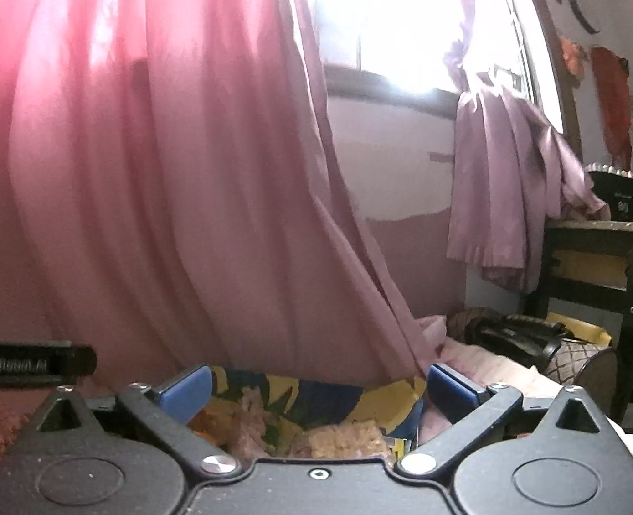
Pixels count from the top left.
How far away does the black bag at (511, 334) sit from the point where this was shot, in centimetres?
Answer:
51.1 centimetres
So how far away from us is the dark wooden table at (602, 252) in this picture, in centimetres?
Answer:
54.2 centimetres
Which sits closer to the camera, the spot at (208, 222) or the pale crumbly snack pack at (347, 439), in this frame?
Answer:
The pale crumbly snack pack at (347, 439)
The spot at (586, 213) and the spot at (62, 335): which of them is farther from the lens?
Answer:
The spot at (586, 213)
what depth is the spot at (41, 200) at
Use centimetres.
Answer:
38.8 centimetres
Distance from the black bag at (511, 334) to the dark wooden table at (602, 252), in centimetres?
Answer:
31.7 centimetres
Checking: how far is the spot at (219, 351) from my camera right now, in centimetres?
Answer:
53.0 centimetres
Along the viewing direction, how far away is the spot at (359, 508), in centimetres?
Answer:
4.3 centimetres
